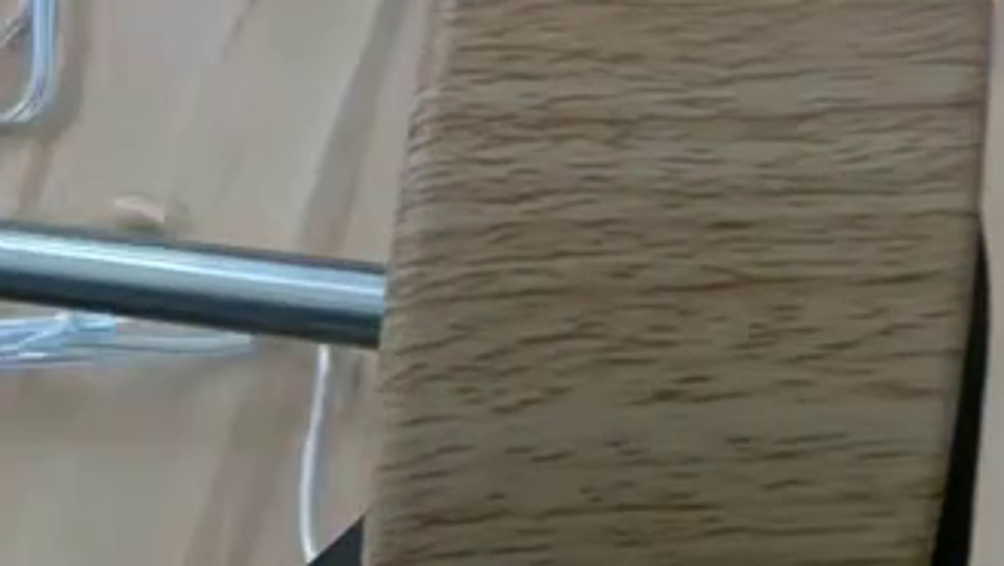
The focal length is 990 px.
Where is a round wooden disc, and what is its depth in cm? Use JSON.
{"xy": [683, 342], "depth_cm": 6.5}
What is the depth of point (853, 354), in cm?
6.4
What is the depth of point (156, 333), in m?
0.311
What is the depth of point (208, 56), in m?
0.319
